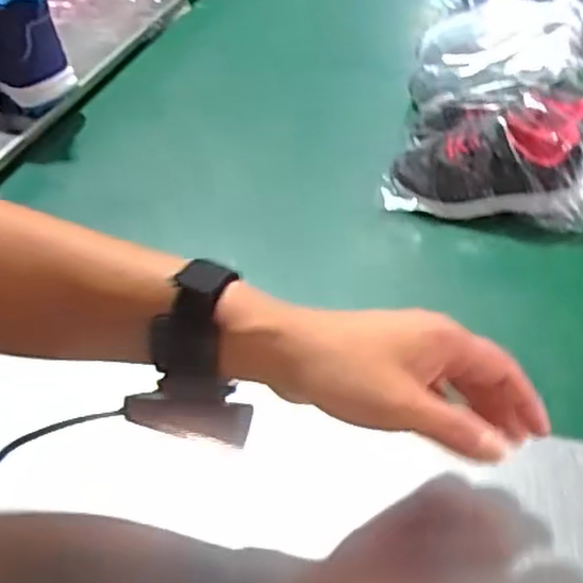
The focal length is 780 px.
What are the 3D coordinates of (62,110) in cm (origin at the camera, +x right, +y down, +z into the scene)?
(-25.8, -20.5, 88.5)

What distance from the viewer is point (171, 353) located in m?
0.419

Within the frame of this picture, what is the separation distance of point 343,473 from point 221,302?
0.173 m

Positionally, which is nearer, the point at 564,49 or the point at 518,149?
the point at 518,149

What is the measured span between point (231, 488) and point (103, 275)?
0.596 ft

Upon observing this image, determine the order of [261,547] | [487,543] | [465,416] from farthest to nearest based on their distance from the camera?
[487,543] > [261,547] > [465,416]

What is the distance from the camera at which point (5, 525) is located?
50.7 centimetres

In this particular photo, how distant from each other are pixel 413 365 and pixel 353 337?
34 millimetres

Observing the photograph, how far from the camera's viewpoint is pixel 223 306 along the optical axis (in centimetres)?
39.4

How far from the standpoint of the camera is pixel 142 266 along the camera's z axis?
0.407m

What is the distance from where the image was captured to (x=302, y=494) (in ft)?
1.648

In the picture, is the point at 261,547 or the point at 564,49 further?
the point at 564,49

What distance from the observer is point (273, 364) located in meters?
0.401

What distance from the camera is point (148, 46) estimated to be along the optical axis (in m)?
1.043

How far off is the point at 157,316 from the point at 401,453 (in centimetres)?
20.0

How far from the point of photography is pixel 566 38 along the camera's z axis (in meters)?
0.798

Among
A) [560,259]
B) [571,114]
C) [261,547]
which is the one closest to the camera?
[261,547]

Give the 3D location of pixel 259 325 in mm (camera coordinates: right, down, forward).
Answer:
(-16, 17, 392)

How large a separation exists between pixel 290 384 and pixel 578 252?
39.3 cm

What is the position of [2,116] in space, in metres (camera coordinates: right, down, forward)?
(-0.322, -0.196, 0.879)

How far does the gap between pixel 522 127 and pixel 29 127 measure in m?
0.527

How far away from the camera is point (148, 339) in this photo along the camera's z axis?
417mm
